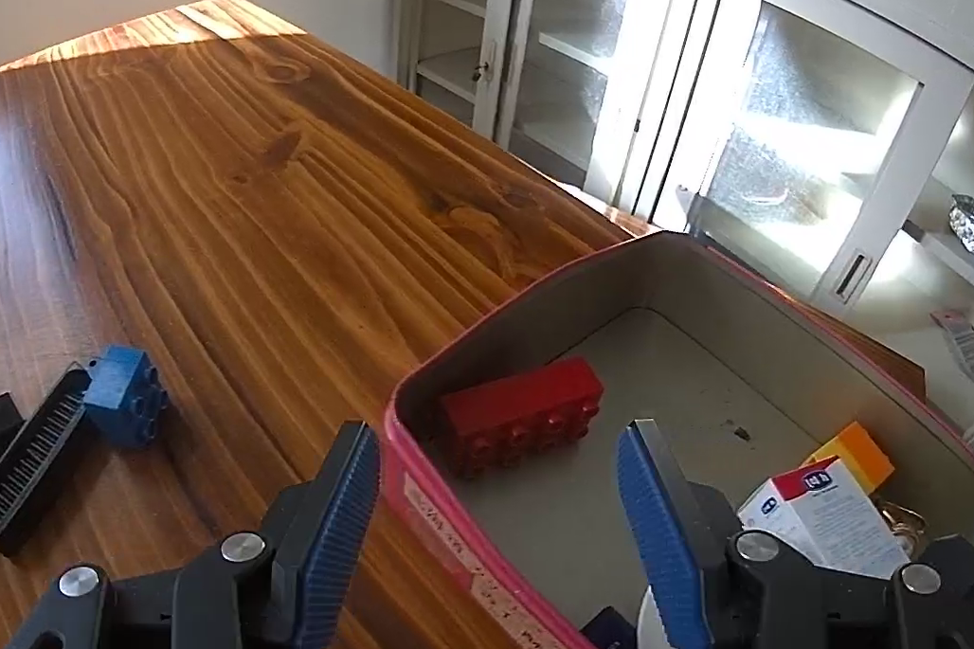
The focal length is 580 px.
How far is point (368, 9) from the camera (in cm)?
139.8
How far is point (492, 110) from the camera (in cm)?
137.6
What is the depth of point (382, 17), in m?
1.44
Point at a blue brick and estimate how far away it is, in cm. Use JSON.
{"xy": [127, 396], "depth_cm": 19.3}
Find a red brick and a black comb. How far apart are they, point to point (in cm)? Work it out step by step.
Red brick: at (523, 414), depth ≈ 21.1 cm
Black comb: at (31, 473), depth ≈ 17.5 cm
Difference in the image plane ≈ 20.4 cm
Depth difference = 21.1 - 17.5 = 3.6 cm
Straight-line distance = √(difference in the image plane² + depth difference²) = √(20.4² + 3.6²) = 20.7 cm
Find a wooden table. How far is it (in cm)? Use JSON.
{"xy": [124, 220], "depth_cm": 31.0}
